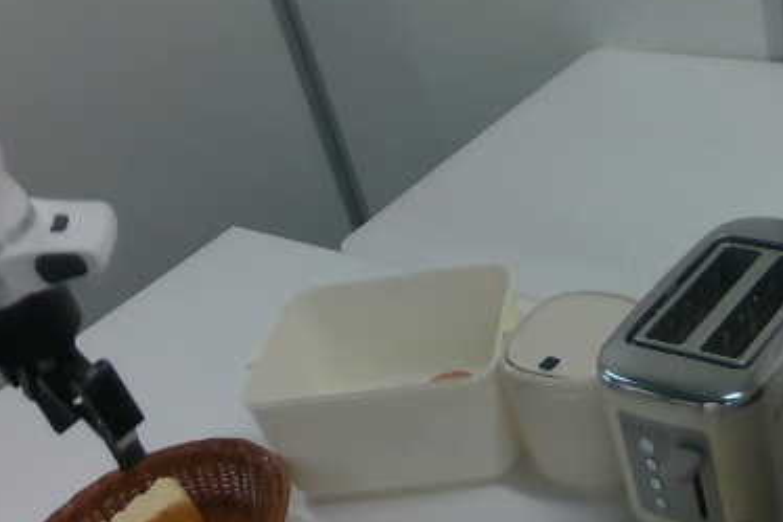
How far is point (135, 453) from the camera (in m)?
0.98
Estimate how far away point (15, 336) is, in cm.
90.2
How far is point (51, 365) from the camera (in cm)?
93.2
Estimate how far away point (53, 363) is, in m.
0.93
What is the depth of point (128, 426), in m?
0.94
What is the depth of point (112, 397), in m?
0.93
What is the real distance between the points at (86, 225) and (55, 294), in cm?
6.1
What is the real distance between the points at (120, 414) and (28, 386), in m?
0.09
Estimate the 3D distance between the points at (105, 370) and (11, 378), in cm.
14.1
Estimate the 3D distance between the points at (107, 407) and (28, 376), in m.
0.08
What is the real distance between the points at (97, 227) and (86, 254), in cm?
2.6
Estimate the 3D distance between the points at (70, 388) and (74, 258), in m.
0.12
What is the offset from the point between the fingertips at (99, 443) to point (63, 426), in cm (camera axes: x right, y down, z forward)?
-3.6, -1.1, 2.1
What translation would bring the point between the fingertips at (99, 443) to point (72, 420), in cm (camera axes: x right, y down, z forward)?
-3.1, -1.6, 2.6
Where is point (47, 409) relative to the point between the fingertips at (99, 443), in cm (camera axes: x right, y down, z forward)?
-4.4, -2.6, 0.5
